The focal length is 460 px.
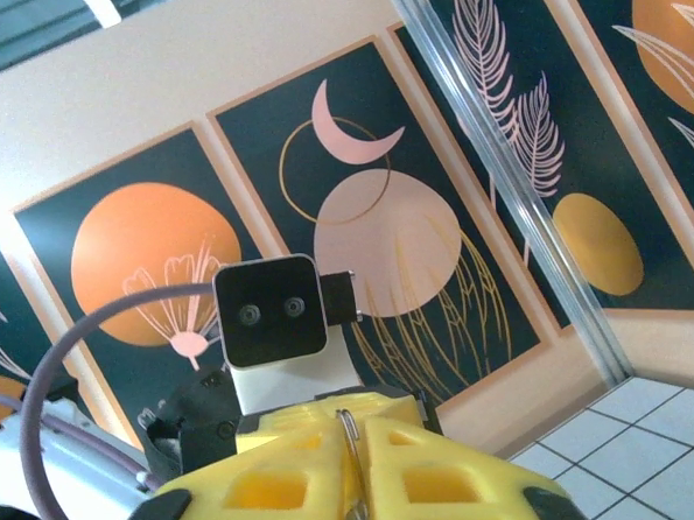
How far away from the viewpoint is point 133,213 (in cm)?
74.0

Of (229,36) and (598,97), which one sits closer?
(598,97)

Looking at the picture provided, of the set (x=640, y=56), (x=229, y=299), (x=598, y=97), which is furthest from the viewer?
(x=598, y=97)

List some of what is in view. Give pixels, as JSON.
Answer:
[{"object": "keyring", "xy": [350, 441]}]

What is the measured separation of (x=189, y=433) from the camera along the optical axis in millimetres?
166

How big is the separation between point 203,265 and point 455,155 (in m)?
0.472

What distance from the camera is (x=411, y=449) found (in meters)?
0.074

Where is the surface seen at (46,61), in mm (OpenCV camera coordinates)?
(-481, -318, 736)

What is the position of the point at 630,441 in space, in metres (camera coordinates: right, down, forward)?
(0.378, 0.242, 0.603)

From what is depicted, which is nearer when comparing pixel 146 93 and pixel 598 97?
pixel 598 97

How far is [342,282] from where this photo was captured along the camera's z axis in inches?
7.92

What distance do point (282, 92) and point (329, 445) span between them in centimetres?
78.8

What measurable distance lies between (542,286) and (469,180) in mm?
229

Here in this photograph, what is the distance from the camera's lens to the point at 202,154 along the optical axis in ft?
2.505

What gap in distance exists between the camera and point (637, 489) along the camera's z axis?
0.522 m

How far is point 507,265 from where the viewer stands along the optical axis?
811 mm

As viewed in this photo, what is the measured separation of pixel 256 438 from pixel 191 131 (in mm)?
737

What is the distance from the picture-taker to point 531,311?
2.649 ft
